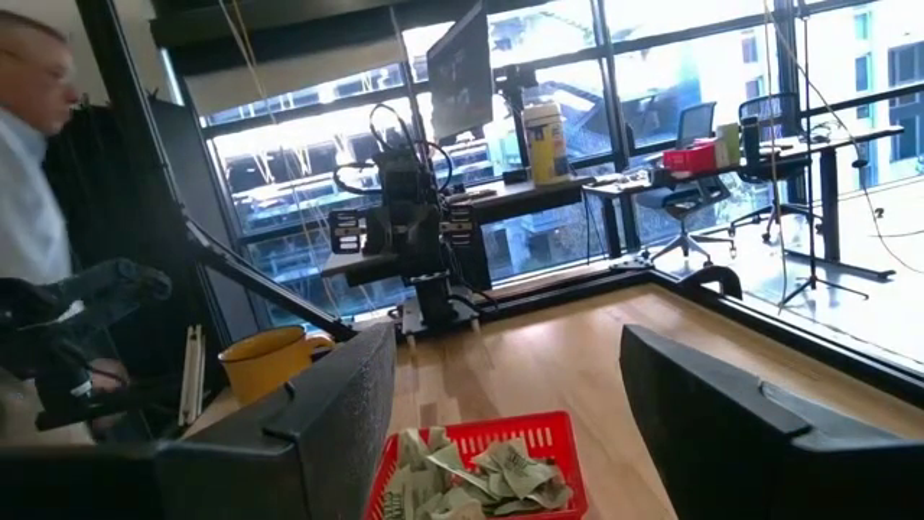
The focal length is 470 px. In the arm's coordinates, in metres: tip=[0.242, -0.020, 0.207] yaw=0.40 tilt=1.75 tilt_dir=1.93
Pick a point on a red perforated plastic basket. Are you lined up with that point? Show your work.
Red perforated plastic basket: at (543, 428)
Going straight down, the gripper lands: below the image
Offset right in the image ≈ 0.012 m
Offset up in the image ≈ 0.239 m
Image right, in the arm's axes = (cos(yaw), sin(yaw)) = (cos(0.40), sin(0.40)) = (0.921, 0.389)
Image up, in the arm's axes = (-sin(yaw), cos(yaw)) = (-0.389, 0.921)
Move = offset right × image right + offset up × image up = 0.012 × (0.921, 0.389) + 0.239 × (-0.389, 0.921) = (-0.082, 0.225) m
Target = tip + move = (0.242, -0.020) + (-0.082, 0.225) = (0.160, 0.205) m
Distance to move = √((-0.082)² + 0.225²) = 0.239 m
Lined up (within 0.02 m)? 0.239 ≥ 0.02, so no
